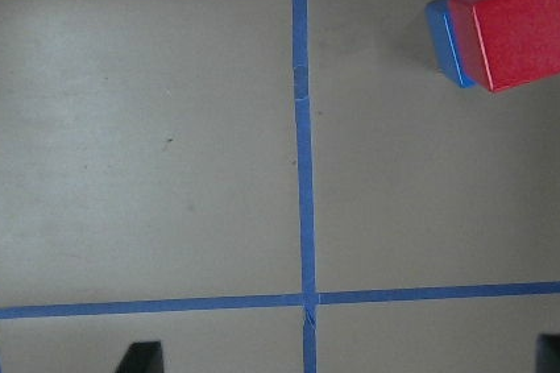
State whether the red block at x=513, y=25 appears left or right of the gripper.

Right

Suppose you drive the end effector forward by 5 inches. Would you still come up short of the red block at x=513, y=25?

Yes

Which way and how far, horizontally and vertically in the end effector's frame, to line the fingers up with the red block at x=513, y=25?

Right: 4.0 inches, up: 3.7 inches

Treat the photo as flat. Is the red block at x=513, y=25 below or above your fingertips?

Above

